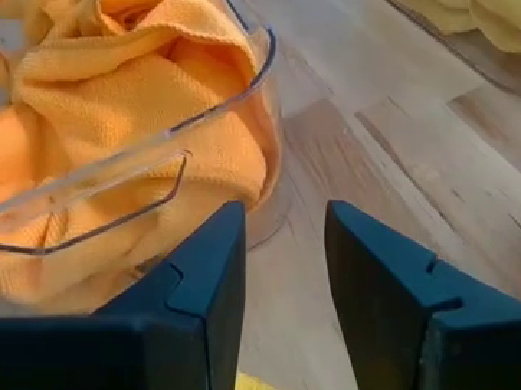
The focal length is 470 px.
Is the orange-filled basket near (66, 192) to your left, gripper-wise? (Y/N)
Y

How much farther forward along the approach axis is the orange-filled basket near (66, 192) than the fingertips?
approximately 40 mm

